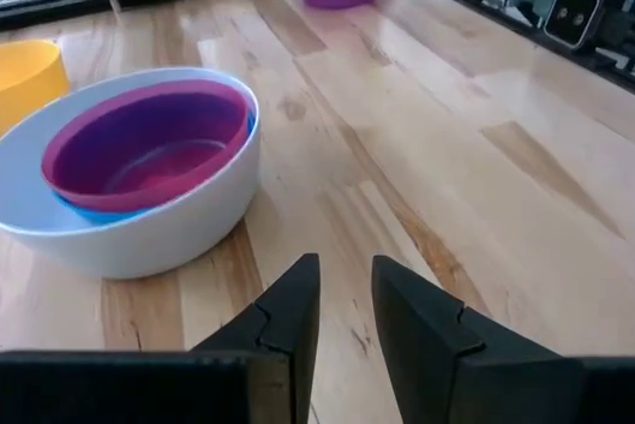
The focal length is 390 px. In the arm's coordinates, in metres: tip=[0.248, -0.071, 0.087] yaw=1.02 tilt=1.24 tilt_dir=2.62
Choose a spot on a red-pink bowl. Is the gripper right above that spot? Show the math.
Red-pink bowl: pixel (154, 141)
Going straight down, the gripper lands at: (356, 413)
Offset right in the picture ≈ -0.131 m
Offset up in the picture ≈ 0.178 m
Picture right, in the arm's axes = (cos(yaw), sin(yaw)) = (cos(1.02), sin(1.02)) = (0.523, 0.852)
Picture up, in the arm's axes = (-sin(yaw), cos(yaw)) = (-0.852, 0.523)
Move = offset right × picture right + offset up × picture up = -0.131 × (0.523, 0.852) + 0.178 × (-0.852, 0.523) = (-0.220, -0.019) m
Target = tip + move = (0.248, -0.071) + (-0.220, -0.019) = (0.028, -0.090) m
Distance to move = √((-0.220)² + (-0.019)²) = 0.221 m
Lined up (within 0.02 m)? 0.221 ≥ 0.02, so no
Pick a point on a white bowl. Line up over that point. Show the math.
White bowl: pixel (135, 248)
Going straight down, the gripper lands at: (356, 413)
Offset right in the picture ≈ -0.100 m
Offset up in the picture ≈ 0.060 m
Picture right, in the arm's axes = (cos(yaw), sin(yaw)) = (cos(1.02), sin(1.02)) = (0.523, 0.852)
Picture up, in the arm's axes = (-sin(yaw), cos(yaw)) = (-0.852, 0.523)
Move = offset right × picture right + offset up × picture up = -0.100 × (0.523, 0.852) + 0.060 × (-0.852, 0.523) = (-0.103, -0.054) m
Target = tip + move = (0.248, -0.071) + (-0.103, -0.054) = (0.145, -0.125) m
Distance to move = √((-0.103)² + (-0.054)²) = 0.116 m
Lined up to begin with (within 0.02 m)? 0.116 ≥ 0.02, so no
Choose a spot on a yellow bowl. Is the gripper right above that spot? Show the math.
Yellow bowl: pixel (12, 93)
Going straight down, the gripper lands at: (356, 413)
Offset right in the picture ≈ -0.267 m
Offset up in the picture ≈ 0.240 m
Picture right, in the arm's axes = (cos(yaw), sin(yaw)) = (cos(1.02), sin(1.02)) = (0.523, 0.852)
Picture up, in the arm's axes = (-sin(yaw), cos(yaw)) = (-0.852, 0.523)
Move = offset right × picture right + offset up × picture up = -0.267 × (0.523, 0.852) + 0.240 × (-0.852, 0.523) = (-0.344, -0.102) m
Target = tip + move = (0.248, -0.071) + (-0.344, -0.102) = (-0.096, -0.173) m
Distance to move = √((-0.344)² + (-0.102)²) = 0.359 m
Lined up (within 0.02 m)? 0.359 ≥ 0.02, so no
